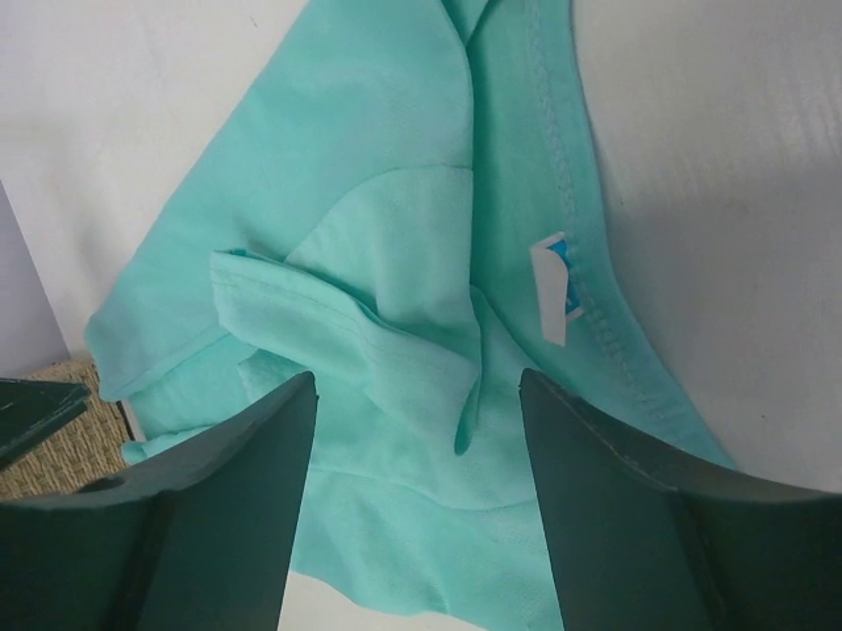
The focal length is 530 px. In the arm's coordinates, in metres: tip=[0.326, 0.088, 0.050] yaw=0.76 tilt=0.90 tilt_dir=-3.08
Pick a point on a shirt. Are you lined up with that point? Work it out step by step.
Shirt: pixel (380, 304)
Spot straight below the gripper: (493, 346)
Error right in the image: about -0.047 m
Error up in the image: about 0.006 m
Image right, in the arm's axes = (cos(yaw), sin(yaw)) = (cos(0.76), sin(0.76)) = (0.725, 0.689)
Image up, in the arm's axes = (-sin(yaw), cos(yaw)) = (-0.689, 0.725)
Move = error right * image right + error up * image up = -0.047 * (0.725, 0.689) + 0.006 * (-0.689, 0.725) = (-0.038, -0.028) m
Target = tip + move = (0.326, 0.088) + (-0.038, -0.028) = (0.288, 0.060) m
Length of the move = sqrt((-0.038)^2 + (-0.028)^2) = 0.047 m
Lined up (within 0.02 m)? 0.047 >= 0.02, so no
